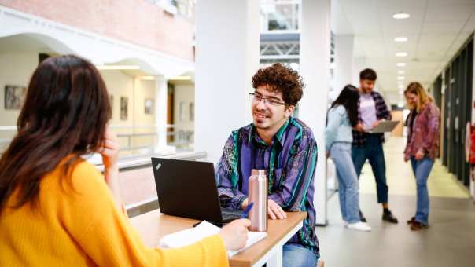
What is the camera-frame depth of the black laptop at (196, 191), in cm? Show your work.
Opposite edges: (160, 210), (240, 211)
Physical span across the line of sight: about 32.5 cm
Span in the image = sqrt((240 - 160)^2 + (211 - 210)^2) = 80 px
Focal length: about 480 px
Distance = focal length * physical span / span in the image = 480 * 32.5 / 80 = 195.0 cm
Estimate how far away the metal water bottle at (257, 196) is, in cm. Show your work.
Opposite edges: (257, 169), (257, 231)
Physical span across the line of sight: about 23.8 cm
Span in the image = 231 - 169 = 62 px
Distance = focal length * physical span / span in the image = 480 * 23.8 / 62 = 184.3 cm
